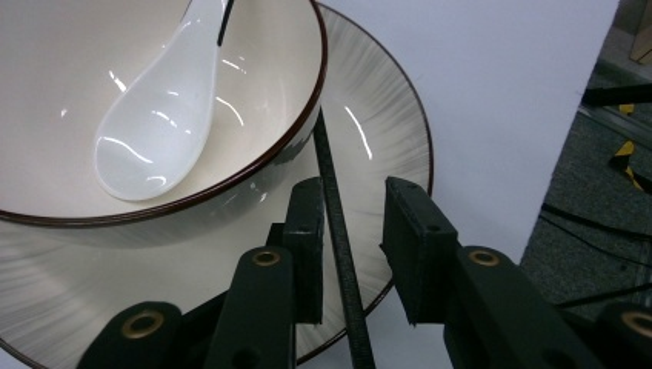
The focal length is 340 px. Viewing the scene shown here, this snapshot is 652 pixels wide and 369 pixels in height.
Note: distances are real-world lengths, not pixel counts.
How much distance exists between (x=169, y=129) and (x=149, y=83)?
0.76 inches

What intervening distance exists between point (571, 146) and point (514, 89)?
100.4 cm

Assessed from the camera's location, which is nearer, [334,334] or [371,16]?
[334,334]

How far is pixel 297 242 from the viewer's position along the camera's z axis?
7.4 cm

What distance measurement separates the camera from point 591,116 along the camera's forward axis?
1039 mm

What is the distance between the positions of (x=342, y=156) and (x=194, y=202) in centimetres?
9.0

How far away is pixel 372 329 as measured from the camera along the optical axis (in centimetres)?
13.1

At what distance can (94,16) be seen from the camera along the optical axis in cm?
12.6

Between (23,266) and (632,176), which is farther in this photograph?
(632,176)

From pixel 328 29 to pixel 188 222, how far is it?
0.403 ft

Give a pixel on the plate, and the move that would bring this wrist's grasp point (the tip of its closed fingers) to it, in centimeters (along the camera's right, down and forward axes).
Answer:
(385,116), offset (1.9, -3.8, 4.4)

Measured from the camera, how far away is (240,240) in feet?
0.47

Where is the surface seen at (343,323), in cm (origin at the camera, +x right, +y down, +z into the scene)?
(0.5, 3.9, 9.3)

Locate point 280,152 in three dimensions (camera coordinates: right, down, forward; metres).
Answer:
(-0.012, -0.008, 0.087)

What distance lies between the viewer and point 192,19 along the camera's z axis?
0.386 feet

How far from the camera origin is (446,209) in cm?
15.9

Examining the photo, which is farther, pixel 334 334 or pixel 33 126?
pixel 33 126

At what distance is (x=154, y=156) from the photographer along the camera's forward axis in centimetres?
12.1
